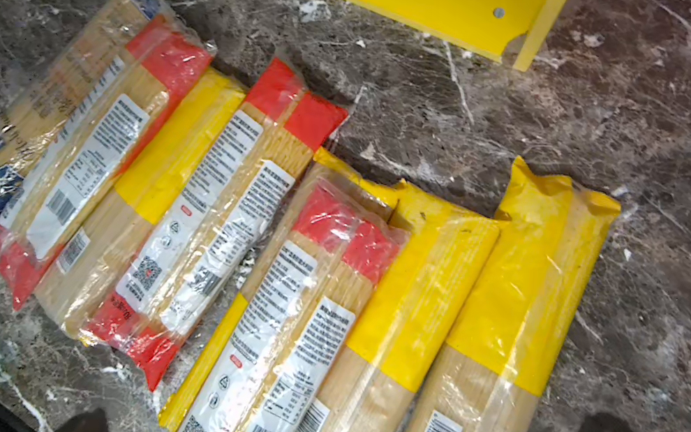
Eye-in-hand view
The spot at pixel column 134, row 198 nearer to the lens than the spot at pixel column 93, row 425?
A: Yes
B: No
B

How far does the spot at pixel column 11, row 85 sit from the spot at pixel column 199, row 185?
A: 272 mm
B: 157 mm
A

Tell me the distance between the camera and the spot at pixel column 11, row 85.
A: 1065 mm
B: 498 mm
B

How far is the spot at pixel column 149, row 139 from the spot at pixel column 603, row 102?
A: 166 mm
B: 412 mm
C: 649 mm
D: 262 mm
B

Distance from camera to the spot at pixel column 199, row 185: does it exceed 990 mm?
A: No
B: Yes
A

How far is the spot at pixel column 412, row 213 from where the picture was taken?
A: 406 mm
B: 824 mm
A

please estimate depth for the spot at pixel column 149, row 139
A: 240 mm
B: 432 mm
C: 133 mm
D: 778 mm
B

what is distance of the spot at pixel column 603, row 102 to the camera
A: 410 mm
B: 197 mm
A

